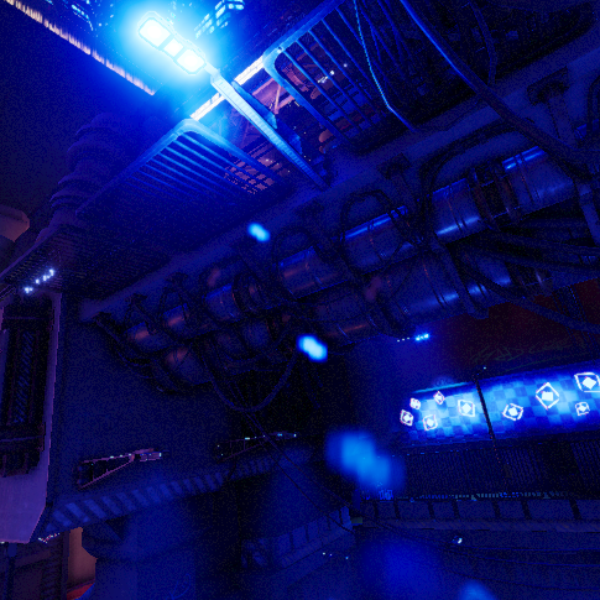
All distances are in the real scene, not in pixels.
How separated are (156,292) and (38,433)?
438cm

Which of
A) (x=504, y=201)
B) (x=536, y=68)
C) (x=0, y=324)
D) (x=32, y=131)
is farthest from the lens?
(x=32, y=131)

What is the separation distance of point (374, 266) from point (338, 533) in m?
14.6

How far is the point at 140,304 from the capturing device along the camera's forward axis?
9.88 meters

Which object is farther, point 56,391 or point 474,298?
point 56,391

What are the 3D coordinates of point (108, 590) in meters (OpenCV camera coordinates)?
(-5.49, 8.25, 11.43)

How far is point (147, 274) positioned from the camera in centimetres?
867

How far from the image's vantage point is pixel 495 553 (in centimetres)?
1538

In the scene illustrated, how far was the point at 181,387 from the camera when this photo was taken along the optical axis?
36.9 feet

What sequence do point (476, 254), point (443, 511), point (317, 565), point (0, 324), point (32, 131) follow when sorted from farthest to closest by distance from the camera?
1. point (32, 131)
2. point (443, 511)
3. point (317, 565)
4. point (0, 324)
5. point (476, 254)

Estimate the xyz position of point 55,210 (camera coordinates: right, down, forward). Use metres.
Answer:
(-11.00, -4.02, 17.08)

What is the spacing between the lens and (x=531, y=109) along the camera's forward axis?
17.0 feet

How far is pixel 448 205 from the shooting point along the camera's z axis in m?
6.07

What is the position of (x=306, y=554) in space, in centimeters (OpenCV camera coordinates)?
(19, 948, 1529)

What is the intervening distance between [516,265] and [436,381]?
19499 mm

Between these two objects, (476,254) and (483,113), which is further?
(476,254)

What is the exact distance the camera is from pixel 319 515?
16.8m

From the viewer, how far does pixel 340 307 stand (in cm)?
812

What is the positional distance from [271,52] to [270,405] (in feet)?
48.4

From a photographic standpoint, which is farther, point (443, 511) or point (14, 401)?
point (443, 511)

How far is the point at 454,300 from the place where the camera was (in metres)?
7.17

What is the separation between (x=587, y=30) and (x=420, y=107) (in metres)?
1.86

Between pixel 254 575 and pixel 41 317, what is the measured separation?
1093 cm
